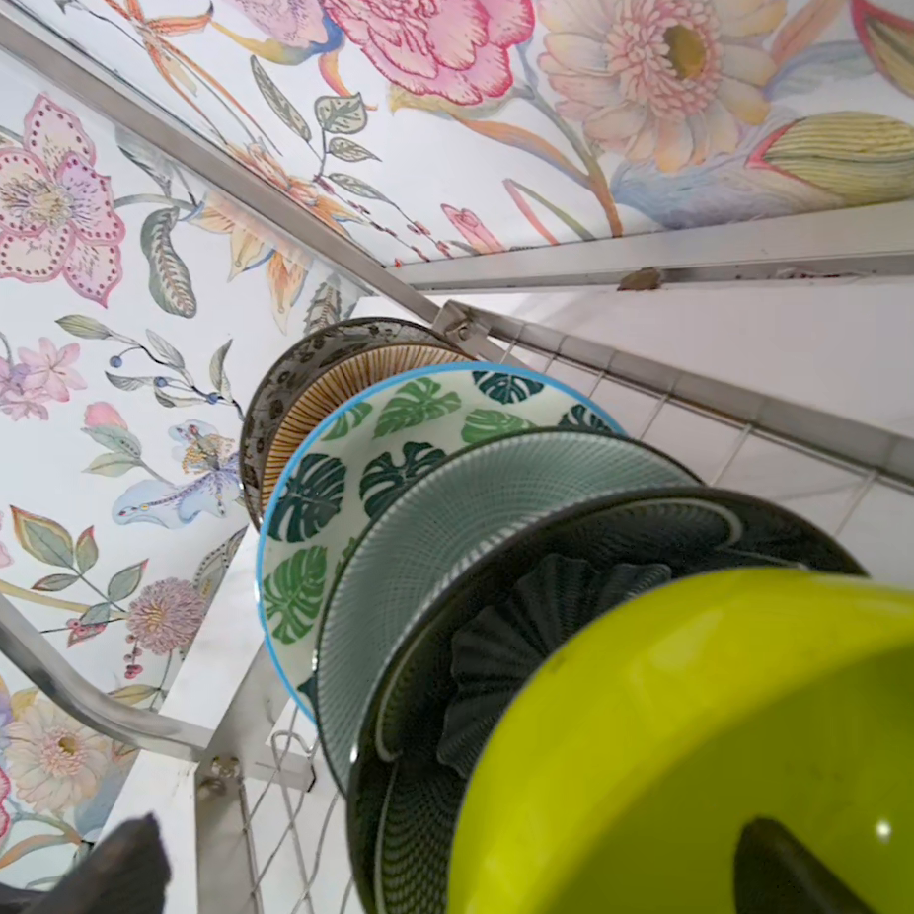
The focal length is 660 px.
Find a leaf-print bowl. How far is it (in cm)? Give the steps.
Location: (421, 417)
Endpoints: (265, 623), (528, 371)
Apparent size = √((528 − 265)² + (623 − 371)²) = 364 px
Real size ≈ 10.7 cm
Depth = focal length × real size / apparent size = 660 × 10.7 / 364 = 19.4 cm
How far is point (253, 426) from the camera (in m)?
0.26
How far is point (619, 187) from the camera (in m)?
0.35
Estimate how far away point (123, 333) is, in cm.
70.3
